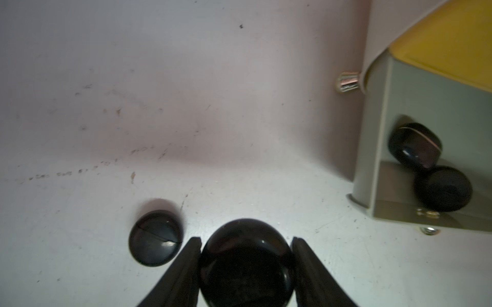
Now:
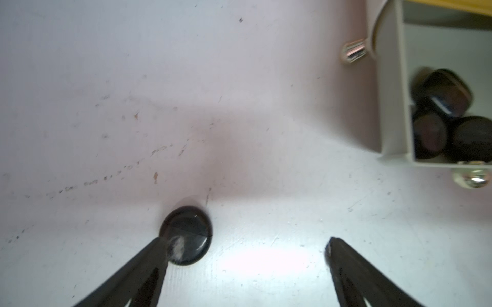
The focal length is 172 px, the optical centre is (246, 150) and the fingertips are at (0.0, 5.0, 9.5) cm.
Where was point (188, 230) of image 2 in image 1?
[158, 235]
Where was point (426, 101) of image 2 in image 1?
[399, 153]
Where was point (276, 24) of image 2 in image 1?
[277, 37]
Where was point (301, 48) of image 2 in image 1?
[298, 68]
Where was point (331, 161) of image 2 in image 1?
[308, 184]
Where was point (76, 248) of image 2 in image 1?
[44, 236]
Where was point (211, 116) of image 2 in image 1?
[196, 123]
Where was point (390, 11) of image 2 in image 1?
[382, 64]
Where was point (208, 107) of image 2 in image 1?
[195, 113]
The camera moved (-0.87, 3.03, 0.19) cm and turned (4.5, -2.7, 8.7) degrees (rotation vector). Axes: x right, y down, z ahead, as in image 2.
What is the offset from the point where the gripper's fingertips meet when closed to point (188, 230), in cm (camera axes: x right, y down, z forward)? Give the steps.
Match in image 1: (158, 235)
Lens distortion: small
With the camera's turn undone = (158, 235) rotated by (-4.5, 2.7, -8.7) degrees = (179, 263)
Disparity in y = 263 - 230 = 33 px
Pixels from centre = 263 - 150 = 113 px
Depth = (focal length × move down - pixels from centre × move ahead) / disparity = (172 × 3.03 - 113 × 0.19) / 33 = (521.16 - 21.47) / 33 = 499.69 / 33 = 15.1 cm
Right of the camera ≈ -5.2 cm
Down from the camera ≈ 6.6 cm
Offset = (right, down, depth) - fingertips = (-5.2, 6.6, 15.1) - (0.0, 5.0, 9.5) = (-5.2, 1.6, 5.6) cm
Between the fingers? no
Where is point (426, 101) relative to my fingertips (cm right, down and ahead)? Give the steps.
Match in image 1: (399, 153)
Lens distortion: small, but non-square pixels can throw off triangulation
Depth ≈ 18.9 cm
Right of the camera ≈ 19.8 cm
Down from the camera ≈ -5.1 cm
Offset = (right, down, depth) - fingertips = (19.8, -5.1, 18.9) - (0.0, 5.0, 9.5) = (19.8, -10.1, 9.4) cm
Between the fingers? no
